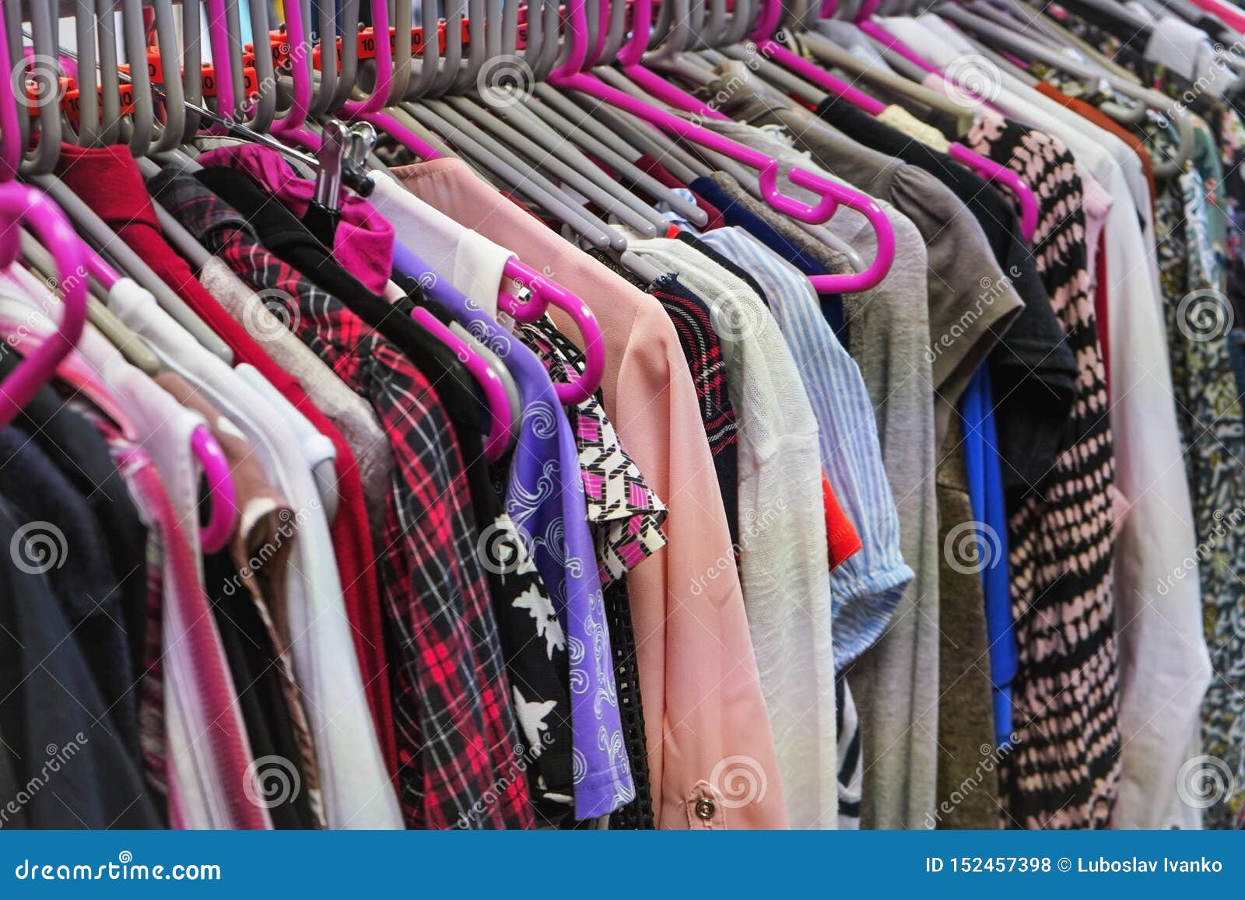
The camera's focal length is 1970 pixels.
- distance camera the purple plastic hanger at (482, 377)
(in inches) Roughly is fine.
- I'd say 63 in.
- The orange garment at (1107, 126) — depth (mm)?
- Approximately 2120 mm.
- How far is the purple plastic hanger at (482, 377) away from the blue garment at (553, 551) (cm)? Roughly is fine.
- Just about 17 cm.
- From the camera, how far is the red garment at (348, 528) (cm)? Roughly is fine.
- I'd say 153 cm.
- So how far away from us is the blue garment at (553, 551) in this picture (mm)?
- It's about 1660 mm away.
